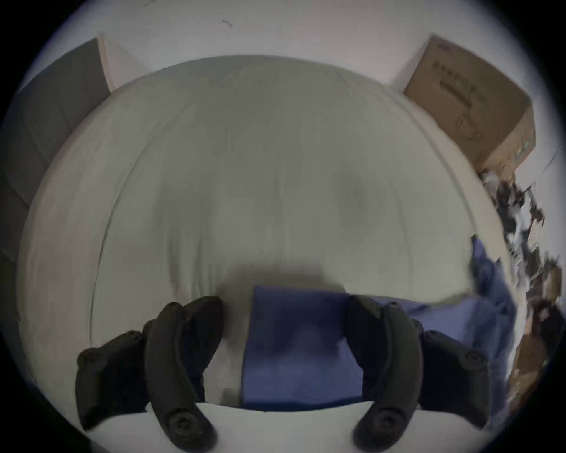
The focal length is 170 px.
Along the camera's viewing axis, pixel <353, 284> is 9.8 centimetres out.
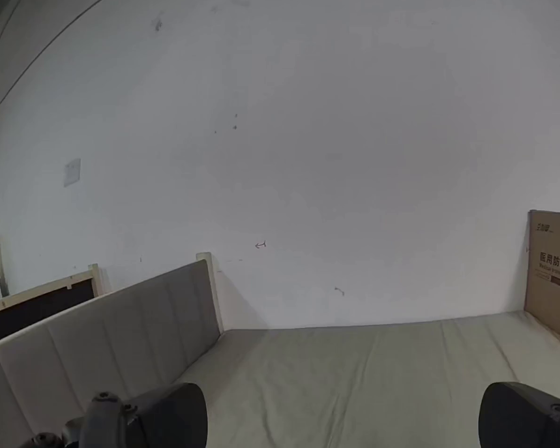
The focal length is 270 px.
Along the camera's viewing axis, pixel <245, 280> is 120.6 centimetres out.
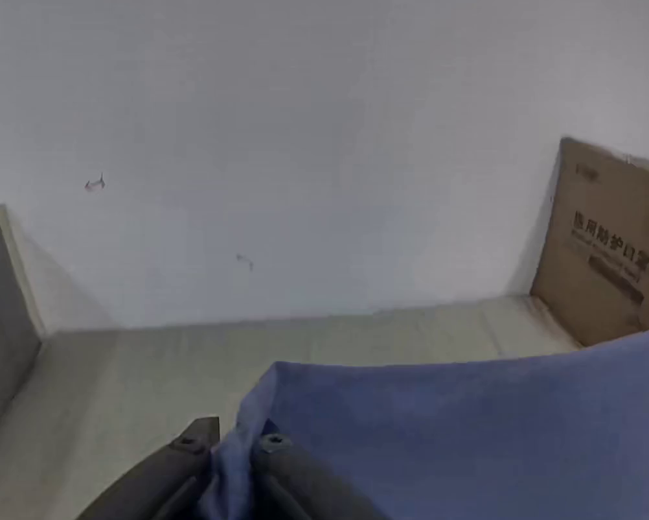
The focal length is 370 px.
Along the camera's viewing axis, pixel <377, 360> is 81.8 centimetres out.
